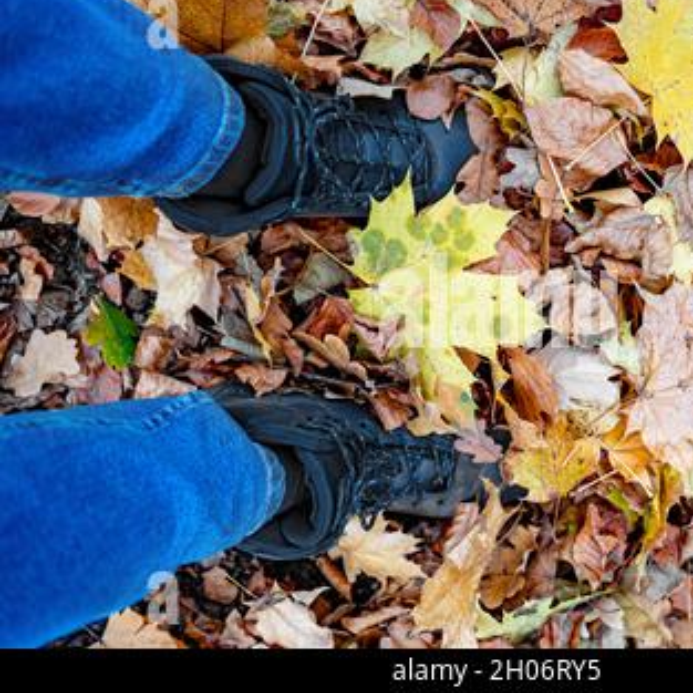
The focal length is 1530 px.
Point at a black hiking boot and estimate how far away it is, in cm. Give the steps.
Position in the image: (317, 156)
Edge pixels: (158, 200), (470, 138)
Apparent size = √((470 − 158)² + (200 − 138)²) = 318 px
Real size ≈ 26.1 cm
Depth = focal length × real size / apparent size = 1530 × 26.1 / 318 = 125.6 cm
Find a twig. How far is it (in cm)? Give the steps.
Position in the image: (521, 102)
Edge pixels: (472, 21), (572, 209)
Apparent size = √((572 − 472)² + (209 − 21)²) = 213 px
Real size ≈ 19.2 cm
Depth = focal length × real size / apparent size = 1530 × 19.2 / 213 = 137.9 cm
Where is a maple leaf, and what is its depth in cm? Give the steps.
Position in the image: (439, 288)
Edge pixels: (397, 189), (472, 421)
Apparent size = √((472 − 397)² + (421 − 189)²) = 244 px
Real size ≈ 21.7 cm
Depth = focal length × real size / apparent size = 1530 × 21.7 / 244 = 136.1 cm
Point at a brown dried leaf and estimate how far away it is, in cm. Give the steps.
Position in the image: (578, 133)
Edge pixels: (528, 107), (625, 160)
Apparent size = √((625 − 528)² + (160 − 107)²) = 111 px
Real size ≈ 9.9 cm
Depth = focal length × real size / apparent size = 1530 × 9.9 / 111 = 136.5 cm
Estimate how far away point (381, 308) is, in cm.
139.3
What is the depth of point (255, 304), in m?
1.452
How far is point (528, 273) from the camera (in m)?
1.394
